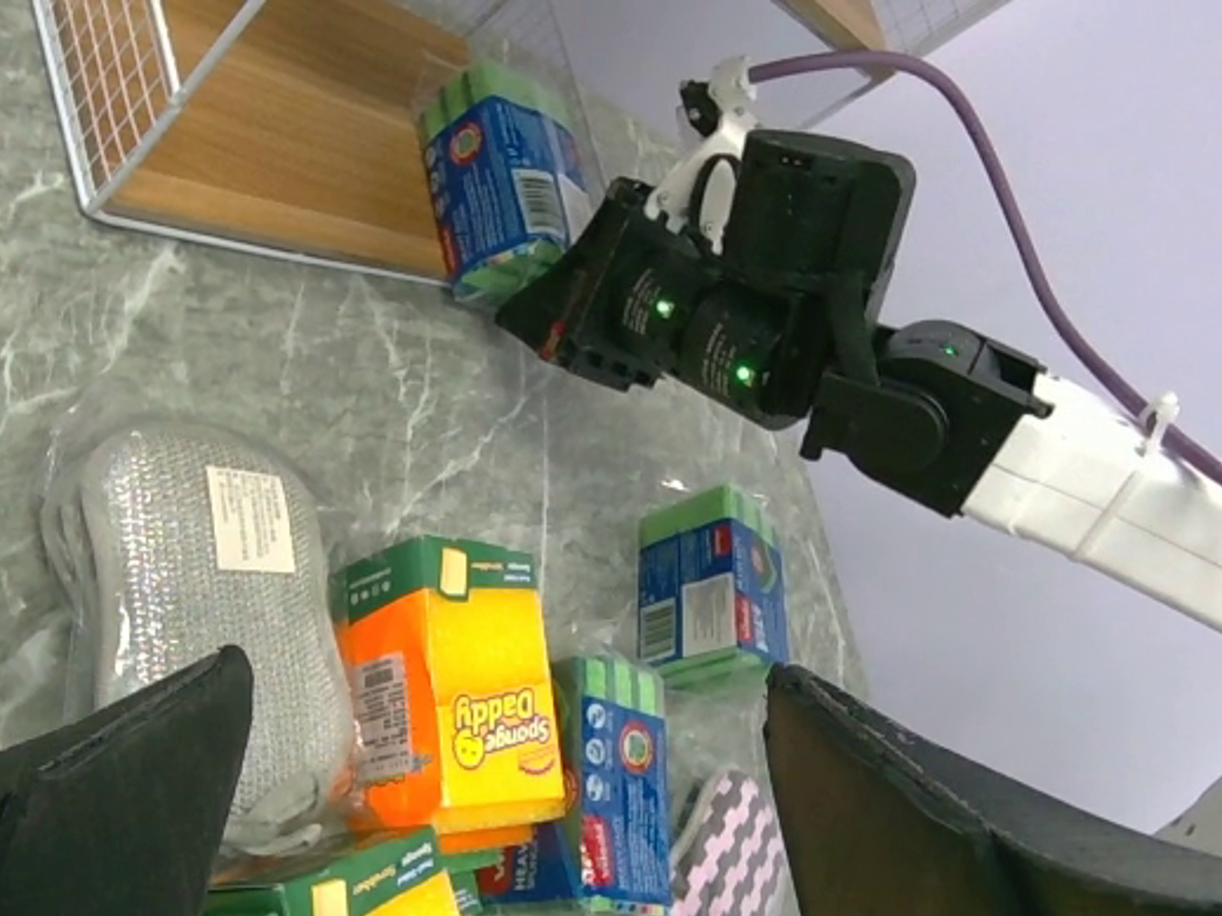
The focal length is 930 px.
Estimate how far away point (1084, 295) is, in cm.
75.5
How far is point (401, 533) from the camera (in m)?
0.474
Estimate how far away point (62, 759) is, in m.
0.097
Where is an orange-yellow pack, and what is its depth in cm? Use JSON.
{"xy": [436, 618], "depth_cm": 38.5}
